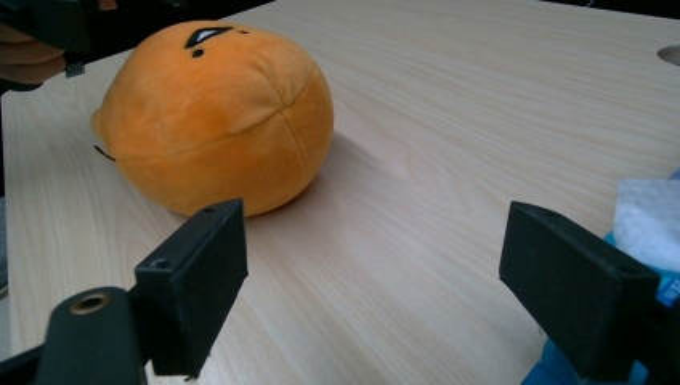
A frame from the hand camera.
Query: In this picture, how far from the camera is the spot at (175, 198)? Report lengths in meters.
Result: That's 0.182 m.
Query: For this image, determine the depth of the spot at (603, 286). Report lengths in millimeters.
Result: That's 65 mm.
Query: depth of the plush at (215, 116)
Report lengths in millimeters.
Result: Around 159 mm.
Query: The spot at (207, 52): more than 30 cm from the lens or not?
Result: No.
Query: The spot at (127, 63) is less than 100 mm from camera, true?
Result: No.
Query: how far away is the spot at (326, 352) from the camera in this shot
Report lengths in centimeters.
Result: The depth is 15.5 cm.
